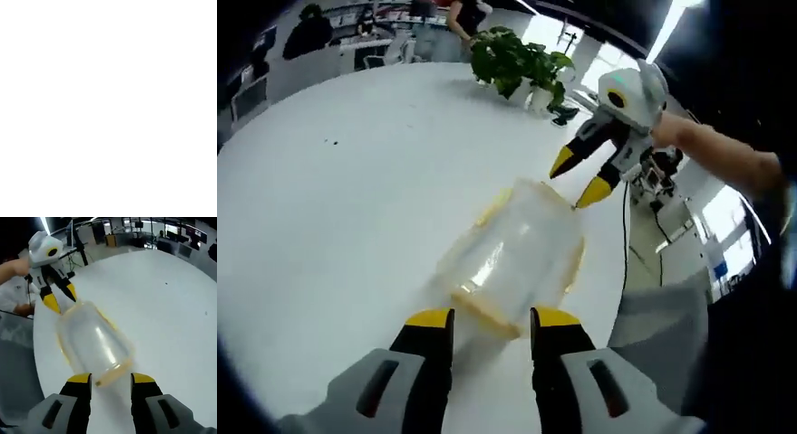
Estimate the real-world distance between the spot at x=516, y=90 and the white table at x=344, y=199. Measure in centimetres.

~60.7 centimeters.

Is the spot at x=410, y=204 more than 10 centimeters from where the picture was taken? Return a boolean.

True

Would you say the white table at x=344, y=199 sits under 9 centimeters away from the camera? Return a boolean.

False

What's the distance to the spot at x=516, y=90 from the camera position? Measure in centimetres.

~55.2 centimeters.

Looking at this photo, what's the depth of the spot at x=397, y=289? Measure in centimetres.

~17.3 centimeters.

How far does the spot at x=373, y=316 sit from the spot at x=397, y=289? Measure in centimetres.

~4.2 centimeters.

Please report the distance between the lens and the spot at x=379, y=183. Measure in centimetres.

~23.7 centimeters.

